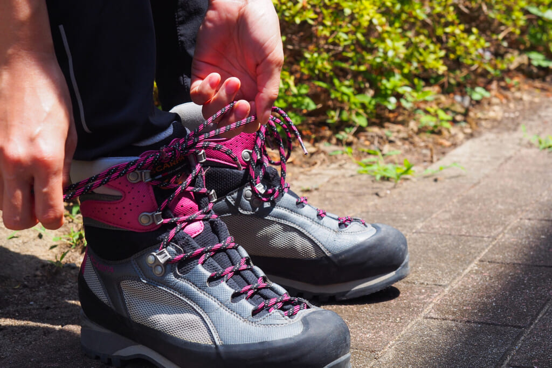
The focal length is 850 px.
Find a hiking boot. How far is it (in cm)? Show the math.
Location: (296, 223)
Endpoints: (172, 110), (381, 289)
Size in pixels = √((381 - 172)² + (289 - 110)²) = 275 px
Physical size ≈ 27.1 cm
Distance = focal length · physical size / size in pixels = 850 · 27.1 / 275 = 83.8 cm
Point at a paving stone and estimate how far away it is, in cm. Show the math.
Location: (384, 314)
Endpoints: (349, 328), (442, 289)
Size in pixels = √((442 - 349)² + (328 - 289)²) = 101 px
Physical size ≈ 9.7 cm
Distance = focal length · physical size / size in pixels = 850 · 9.7 / 101 = 81.6 cm
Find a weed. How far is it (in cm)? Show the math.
Location: (388, 168)
Endpoints: (329, 153), (463, 168)
Size in pixels = √((463 - 329)² + (168 - 153)²) = 135 px
Physical size ≈ 20.2 cm
Distance = focal length · physical size / size in pixels = 850 · 20.2 / 135 = 127.2 cm
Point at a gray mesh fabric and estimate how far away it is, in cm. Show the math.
Location: (271, 237)
Endpoints: (221, 217), (324, 254)
Size in pixels = √((324 - 221)² + (254 - 217)²) = 109 px
Physical size ≈ 10.7 cm
Distance = focal length · physical size / size in pixels = 850 · 10.7 / 109 = 83.4 cm
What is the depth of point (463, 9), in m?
1.73
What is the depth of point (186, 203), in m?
0.75
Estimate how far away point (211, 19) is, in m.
0.82
